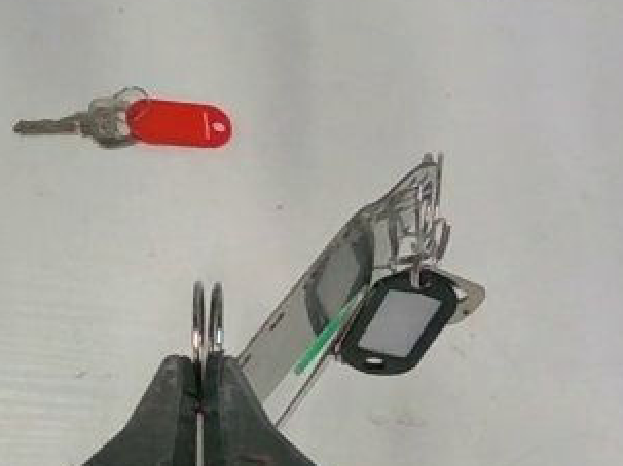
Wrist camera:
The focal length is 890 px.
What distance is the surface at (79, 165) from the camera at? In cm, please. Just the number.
37.1
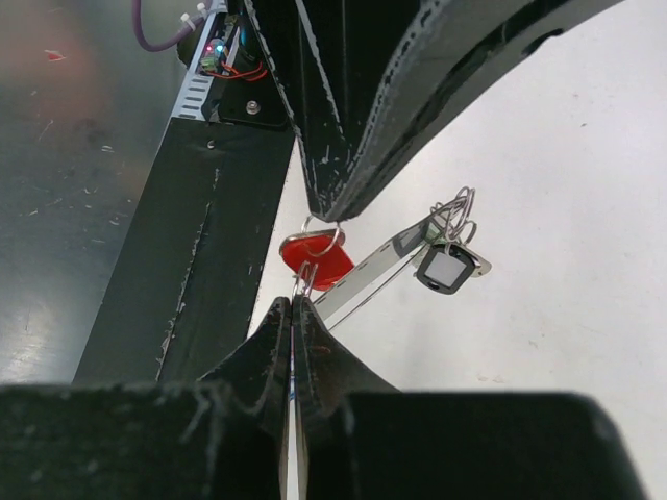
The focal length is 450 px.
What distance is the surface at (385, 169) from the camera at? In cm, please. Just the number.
11.8
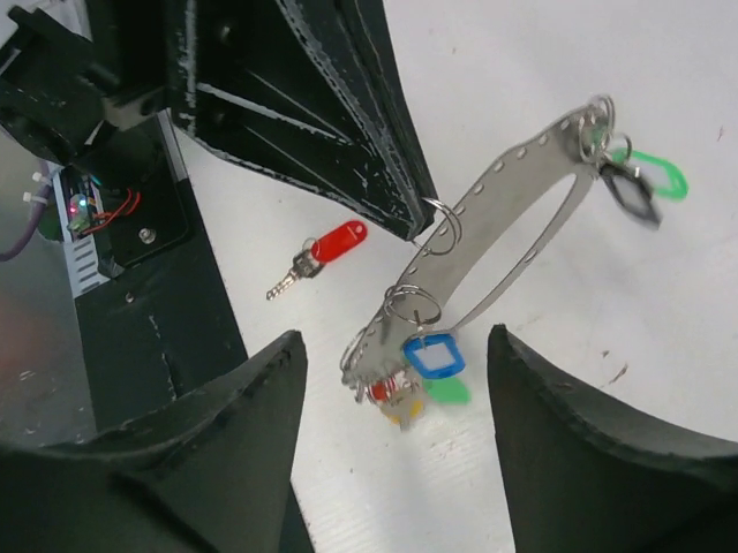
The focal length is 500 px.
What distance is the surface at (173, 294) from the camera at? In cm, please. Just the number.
41.7
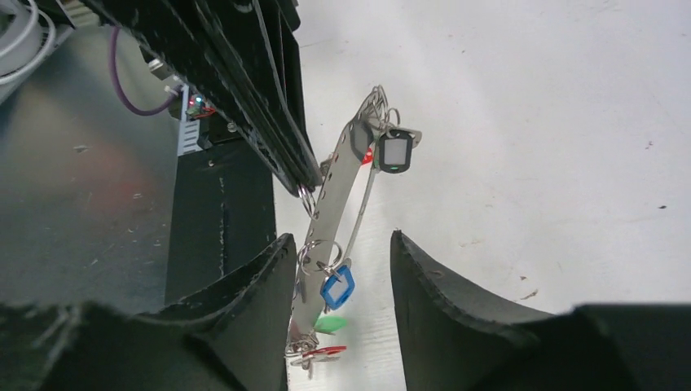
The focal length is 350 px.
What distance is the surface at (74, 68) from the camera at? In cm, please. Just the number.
58.8
